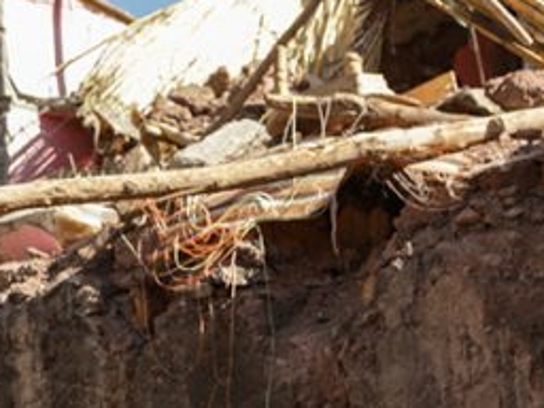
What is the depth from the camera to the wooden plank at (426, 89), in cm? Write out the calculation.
Opposite edges: (402, 96), (454, 70)
True span across the line of sight ≈ 29.0 cm
Span in the image = √((454 - 402)² + (96 - 70)²) = 58 px
Focal length ≈ 1360 px
Depth = focal length × true span / span in the image = 1360 × 29.0 / 58 = 680.0 cm
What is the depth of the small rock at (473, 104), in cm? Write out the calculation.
Opposite edges: (437, 106), (502, 109)
True span across the line of sight ≈ 25.4 cm
Span in the image = √((502 - 437)² + (109 - 106)²) = 65 px
Depth = focal length × true span / span in the image = 1360 × 25.4 / 65 = 531.4 cm
